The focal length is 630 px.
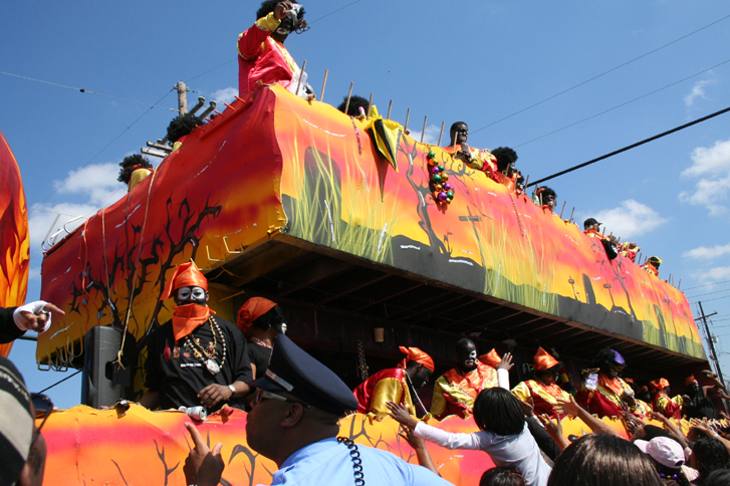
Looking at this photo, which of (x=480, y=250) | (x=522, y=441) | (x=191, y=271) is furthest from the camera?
(x=480, y=250)

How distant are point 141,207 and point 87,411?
451cm

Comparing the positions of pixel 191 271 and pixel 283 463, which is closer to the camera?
pixel 283 463

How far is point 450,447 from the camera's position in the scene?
3.63 m

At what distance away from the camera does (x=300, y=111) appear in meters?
5.89

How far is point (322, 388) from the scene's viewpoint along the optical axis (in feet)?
6.23

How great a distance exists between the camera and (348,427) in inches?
168

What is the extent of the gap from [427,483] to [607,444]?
1.77 feet

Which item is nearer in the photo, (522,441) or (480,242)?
(522,441)

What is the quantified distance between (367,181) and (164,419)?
3.42 m

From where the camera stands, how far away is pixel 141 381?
257 inches

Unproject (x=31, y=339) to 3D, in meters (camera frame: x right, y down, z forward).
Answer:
(-4.72, 1.37, 8.87)

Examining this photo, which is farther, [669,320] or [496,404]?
[669,320]

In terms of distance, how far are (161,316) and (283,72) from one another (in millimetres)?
2789

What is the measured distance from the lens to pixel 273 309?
5580mm

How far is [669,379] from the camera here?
14.3 m

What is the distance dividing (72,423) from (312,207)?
9.58ft

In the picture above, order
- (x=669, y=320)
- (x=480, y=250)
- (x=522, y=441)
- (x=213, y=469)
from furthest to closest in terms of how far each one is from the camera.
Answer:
(x=669, y=320)
(x=480, y=250)
(x=522, y=441)
(x=213, y=469)

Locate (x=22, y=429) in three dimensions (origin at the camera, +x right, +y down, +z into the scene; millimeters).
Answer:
(-582, 316, 1064)

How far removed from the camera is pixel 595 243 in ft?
35.7

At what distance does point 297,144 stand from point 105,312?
3391mm

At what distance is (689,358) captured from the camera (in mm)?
13268

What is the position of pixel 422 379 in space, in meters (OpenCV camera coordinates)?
(0.58, 1.37, 6.33)
